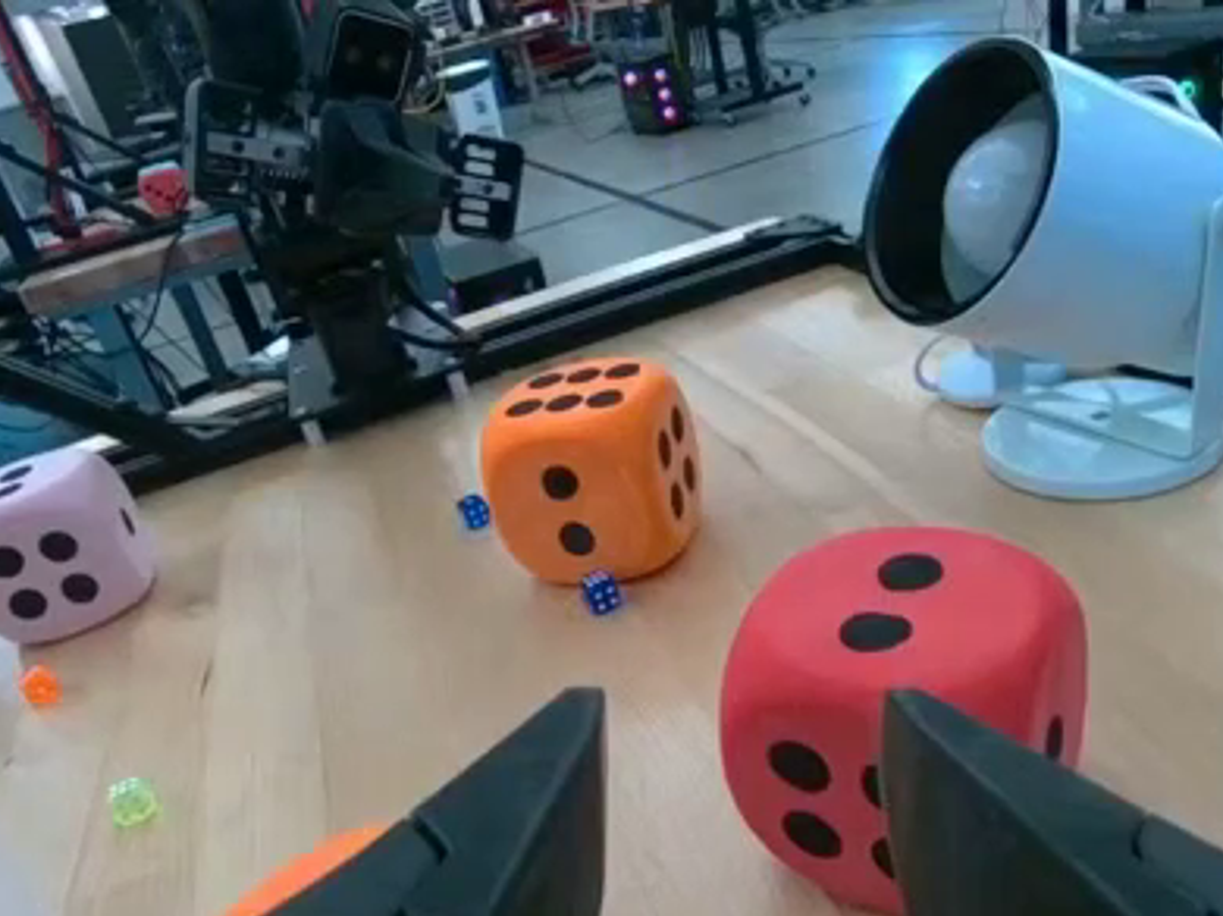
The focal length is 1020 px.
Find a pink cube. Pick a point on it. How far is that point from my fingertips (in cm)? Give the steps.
Where the fingertips would meet: at (760, 735), depth: about 10.9 cm
Pink cube: at (48, 553), depth: about 52.0 cm
Forward = object depth - fingertip depth = 52.0 - 10.9 = 41.1 cm
Right of the fingertips: about -32.5 cm
Down from the fingertips: about -2.2 cm
Distance = sqrt(forward^2 + right^2 + down^2) = sqrt(41.1^2 + (-32.5)^2 + (-2.2)^2) = 52.4 cm
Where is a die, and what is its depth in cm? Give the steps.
Location: (898, 610)
Opposite edges: (743, 819), (1046, 566)
Size in pixels = sqrt((1046 - 743)^2 + (819 - 566)^2) = 395 px
Physical size: about 10.7 cm
Distance = focal length * physical size / size in pixels = 1020 * 10.7 / 395 = 27.6 cm
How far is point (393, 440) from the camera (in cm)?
69.3
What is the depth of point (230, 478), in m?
0.70
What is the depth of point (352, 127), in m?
0.51
